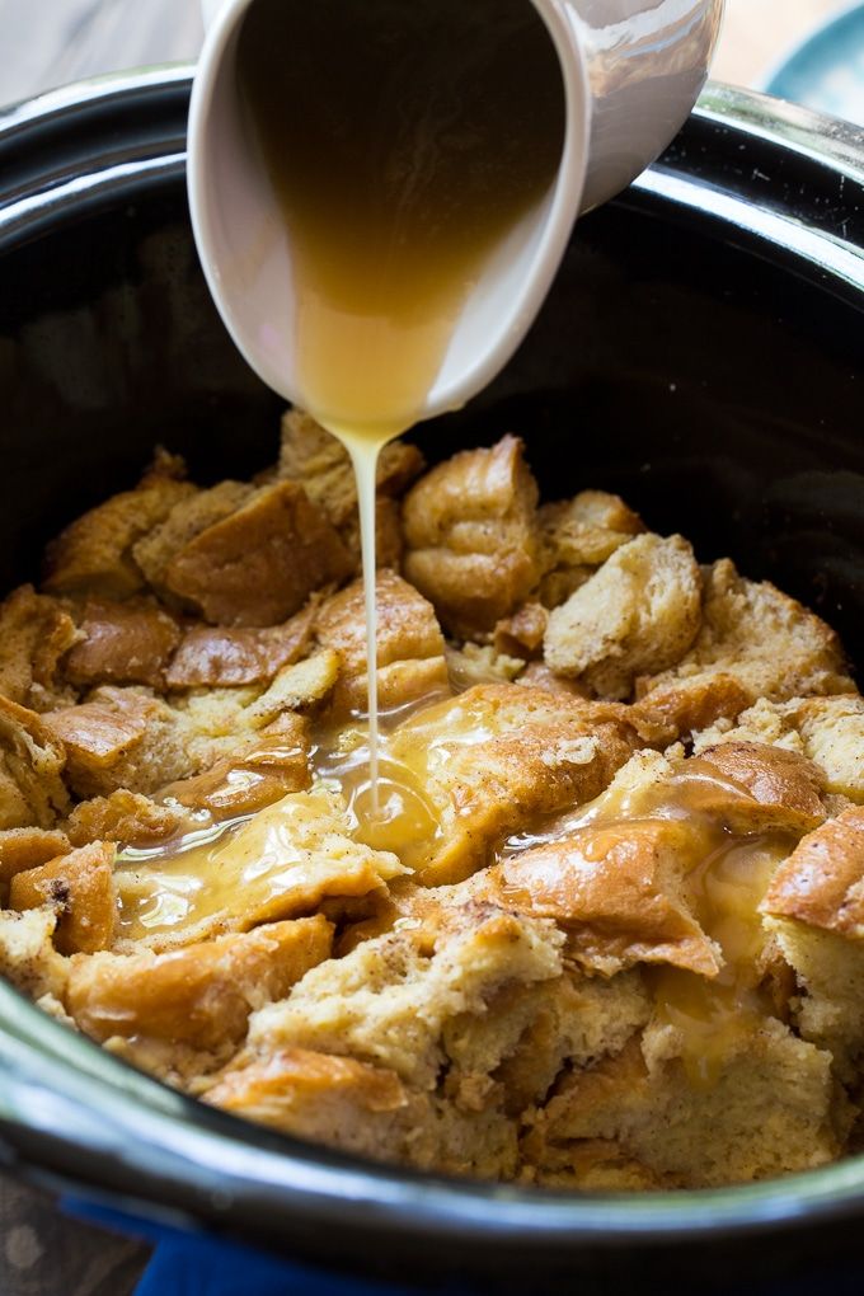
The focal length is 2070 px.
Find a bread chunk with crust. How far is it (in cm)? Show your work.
Position in the image: (695, 1120)
Edge pixels: (527, 1136), (841, 1097)
Size in the image = sqrt((841 - 527)^2 + (1136 - 1097)^2) = 316 px
Physical size: about 6.0 cm
Depth = focal length * physical size / size in the image = 2070 * 6.0 / 316 = 39.3 cm
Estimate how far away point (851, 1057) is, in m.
0.40
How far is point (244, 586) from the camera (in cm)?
50.0
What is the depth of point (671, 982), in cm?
39.0
